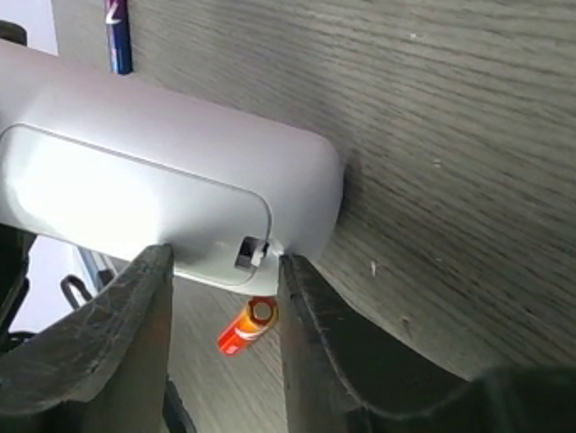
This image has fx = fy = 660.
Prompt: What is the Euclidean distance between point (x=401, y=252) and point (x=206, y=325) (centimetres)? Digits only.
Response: 16.4

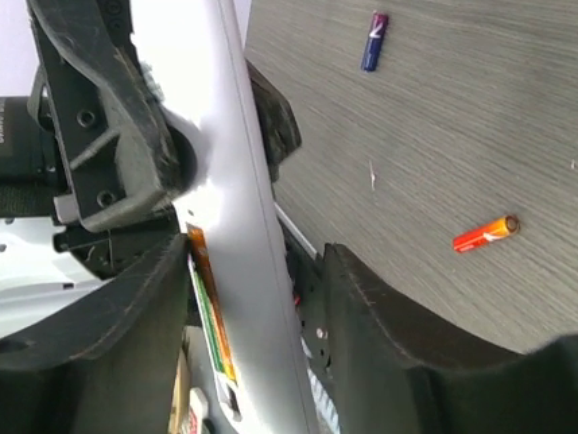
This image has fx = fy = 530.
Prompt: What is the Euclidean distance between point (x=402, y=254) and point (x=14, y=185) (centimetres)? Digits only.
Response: 25.4

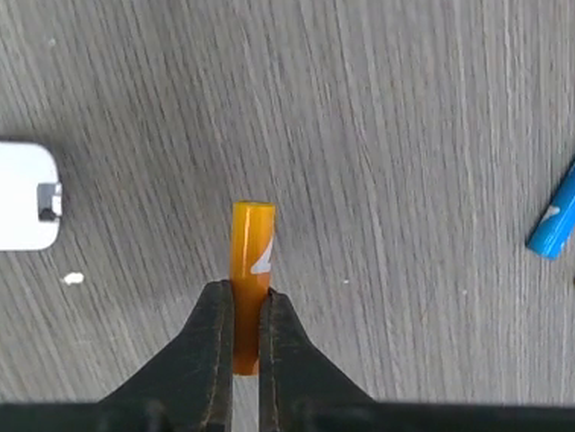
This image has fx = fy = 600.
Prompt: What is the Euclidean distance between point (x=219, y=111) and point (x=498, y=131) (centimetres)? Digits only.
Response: 9.3

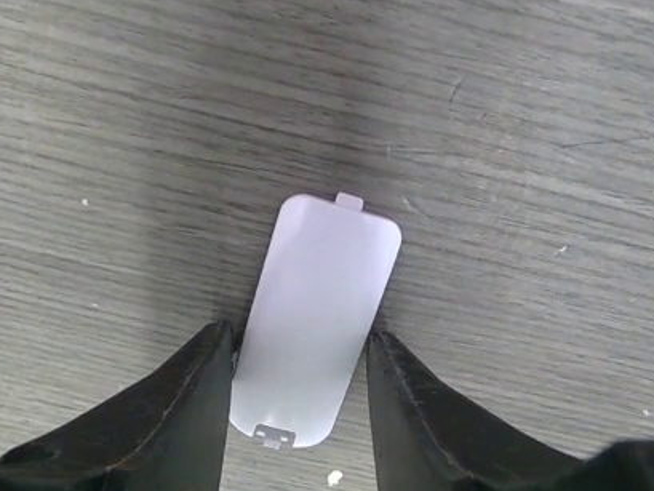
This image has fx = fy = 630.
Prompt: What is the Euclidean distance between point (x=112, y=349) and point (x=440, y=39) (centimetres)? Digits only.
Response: 10.3

